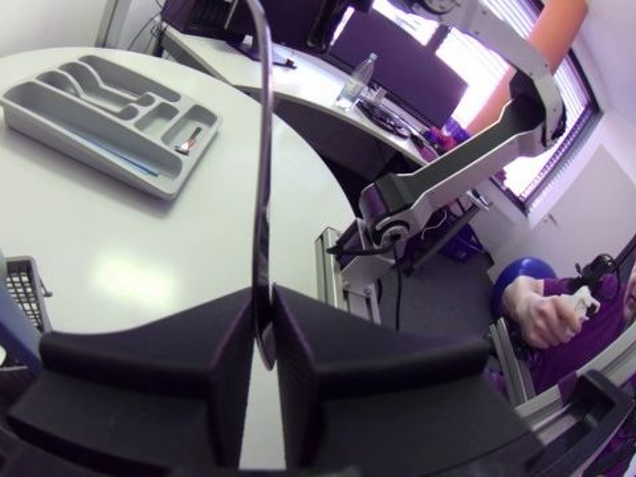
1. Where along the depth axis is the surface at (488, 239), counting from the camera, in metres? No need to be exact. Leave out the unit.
3.2
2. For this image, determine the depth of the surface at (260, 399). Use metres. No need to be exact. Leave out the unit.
0.3
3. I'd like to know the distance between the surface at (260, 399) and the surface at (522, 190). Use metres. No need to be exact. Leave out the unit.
3.8
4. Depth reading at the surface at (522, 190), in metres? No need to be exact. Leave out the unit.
3.0
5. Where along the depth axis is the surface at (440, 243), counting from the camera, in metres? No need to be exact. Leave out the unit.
1.9
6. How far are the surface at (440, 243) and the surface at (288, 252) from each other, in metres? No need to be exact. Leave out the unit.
1.7
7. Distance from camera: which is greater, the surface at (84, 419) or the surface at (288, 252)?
surface at (288, 252)
